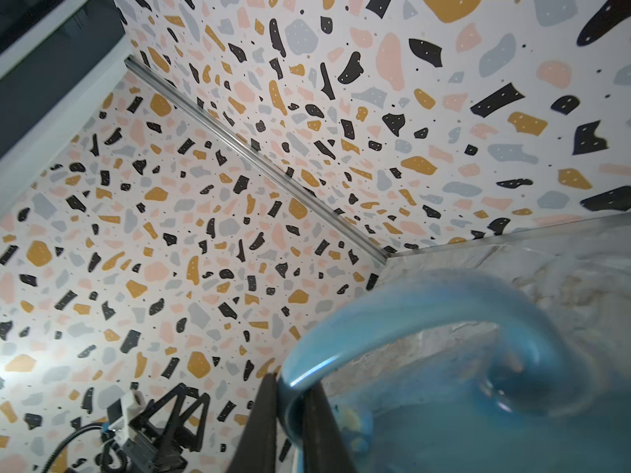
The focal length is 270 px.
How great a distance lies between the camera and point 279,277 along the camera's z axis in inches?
31.22

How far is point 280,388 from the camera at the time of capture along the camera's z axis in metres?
0.084

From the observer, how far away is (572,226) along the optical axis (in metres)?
0.415

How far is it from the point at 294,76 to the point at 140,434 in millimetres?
590

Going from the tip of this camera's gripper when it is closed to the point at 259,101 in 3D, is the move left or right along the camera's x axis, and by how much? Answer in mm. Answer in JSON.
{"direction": "left", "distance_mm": 120}

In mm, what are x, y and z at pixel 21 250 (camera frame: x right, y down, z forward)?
(-763, 35, 616)

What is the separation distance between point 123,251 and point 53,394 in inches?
14.08

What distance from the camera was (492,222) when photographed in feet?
1.715

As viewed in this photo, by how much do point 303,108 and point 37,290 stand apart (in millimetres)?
787

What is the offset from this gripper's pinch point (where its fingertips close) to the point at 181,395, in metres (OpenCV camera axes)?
(-0.195, 0.176, 0.293)

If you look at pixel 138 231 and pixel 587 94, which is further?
pixel 138 231

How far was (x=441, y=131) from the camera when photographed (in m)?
0.426

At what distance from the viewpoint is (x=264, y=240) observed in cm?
79.5

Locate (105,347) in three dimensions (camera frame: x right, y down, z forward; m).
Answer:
(-0.546, 0.271, 0.640)

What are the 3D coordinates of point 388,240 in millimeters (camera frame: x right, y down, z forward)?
(208, 10, 804)

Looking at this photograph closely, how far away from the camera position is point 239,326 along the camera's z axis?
29.24 inches

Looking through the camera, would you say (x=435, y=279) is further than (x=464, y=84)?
No

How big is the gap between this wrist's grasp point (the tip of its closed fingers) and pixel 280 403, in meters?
0.013

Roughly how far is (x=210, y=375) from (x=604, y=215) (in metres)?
0.835

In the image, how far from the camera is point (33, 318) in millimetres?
603

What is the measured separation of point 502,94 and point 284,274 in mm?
619

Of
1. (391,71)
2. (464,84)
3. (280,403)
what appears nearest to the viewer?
(280,403)

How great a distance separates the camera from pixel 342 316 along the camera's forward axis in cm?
8.4

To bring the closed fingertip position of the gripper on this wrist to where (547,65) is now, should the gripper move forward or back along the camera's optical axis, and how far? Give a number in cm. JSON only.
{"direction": "forward", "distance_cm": 20.7}

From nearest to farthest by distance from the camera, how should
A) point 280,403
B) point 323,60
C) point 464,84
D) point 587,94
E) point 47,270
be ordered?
point 280,403
point 587,94
point 464,84
point 323,60
point 47,270

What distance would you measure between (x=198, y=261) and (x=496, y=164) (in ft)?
2.298

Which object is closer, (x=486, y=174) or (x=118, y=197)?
(x=486, y=174)
